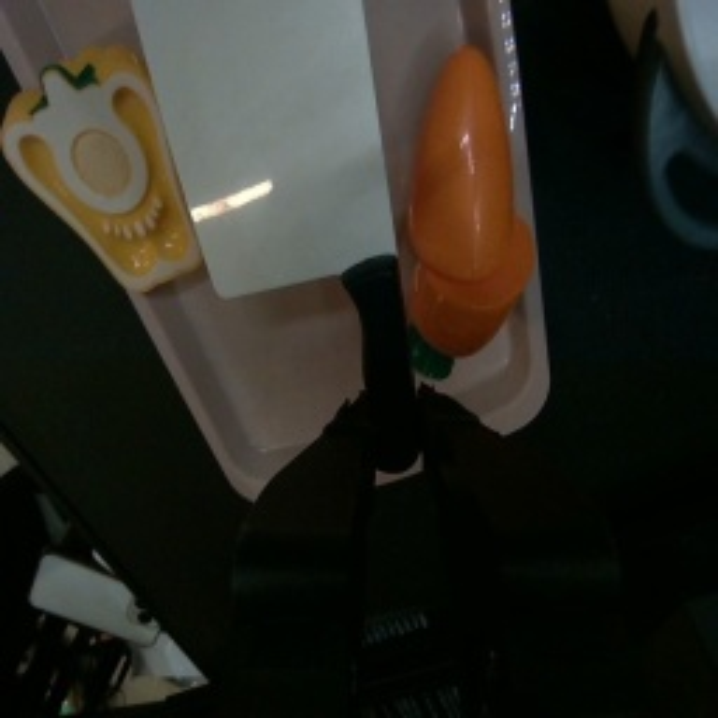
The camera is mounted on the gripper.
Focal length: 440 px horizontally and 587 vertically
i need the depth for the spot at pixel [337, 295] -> Somewhere near 17.2 cm.
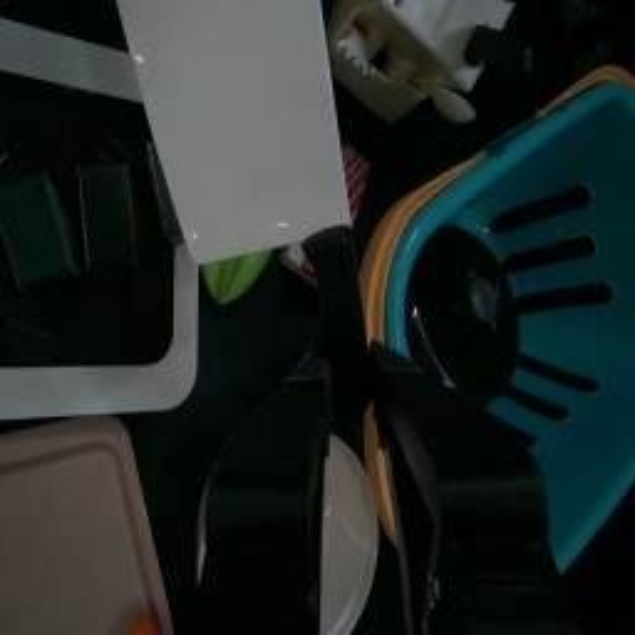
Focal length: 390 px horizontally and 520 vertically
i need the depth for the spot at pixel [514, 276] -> Somewhere near 40.0 cm.
